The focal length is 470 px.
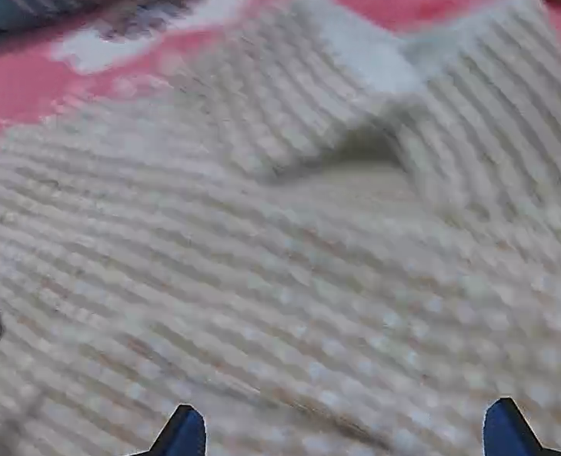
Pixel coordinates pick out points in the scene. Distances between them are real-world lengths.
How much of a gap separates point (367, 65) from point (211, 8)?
0.260 meters

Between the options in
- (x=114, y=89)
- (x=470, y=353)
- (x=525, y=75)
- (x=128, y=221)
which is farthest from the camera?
(x=114, y=89)

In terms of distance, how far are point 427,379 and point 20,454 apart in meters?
0.152

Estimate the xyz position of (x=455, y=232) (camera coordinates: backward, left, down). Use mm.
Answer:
(-184, -71, 1)

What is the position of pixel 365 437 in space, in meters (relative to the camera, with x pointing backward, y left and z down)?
(-0.137, -0.026, 0.066)

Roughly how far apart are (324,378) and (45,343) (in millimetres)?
116

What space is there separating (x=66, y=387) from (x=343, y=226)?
0.418ft

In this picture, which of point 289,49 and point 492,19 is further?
point 289,49

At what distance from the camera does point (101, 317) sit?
0.586 feet

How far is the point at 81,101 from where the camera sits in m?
0.365

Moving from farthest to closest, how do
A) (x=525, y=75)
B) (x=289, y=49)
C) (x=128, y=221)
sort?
(x=289, y=49) > (x=128, y=221) > (x=525, y=75)

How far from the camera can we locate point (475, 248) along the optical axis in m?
0.176

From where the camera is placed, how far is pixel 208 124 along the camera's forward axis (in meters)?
0.258

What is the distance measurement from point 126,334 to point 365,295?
91mm

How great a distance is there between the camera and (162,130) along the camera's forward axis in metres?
0.264

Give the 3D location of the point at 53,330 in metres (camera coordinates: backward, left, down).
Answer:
(-0.179, 0.096, 0.039)

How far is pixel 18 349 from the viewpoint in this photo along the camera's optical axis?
17.7 cm

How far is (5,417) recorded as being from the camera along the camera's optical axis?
0.509 ft

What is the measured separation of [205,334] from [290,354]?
32 mm

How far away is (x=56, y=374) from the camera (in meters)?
0.164

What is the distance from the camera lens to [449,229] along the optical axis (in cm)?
18.5

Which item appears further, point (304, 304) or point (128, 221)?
point (128, 221)

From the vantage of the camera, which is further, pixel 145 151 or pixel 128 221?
pixel 145 151
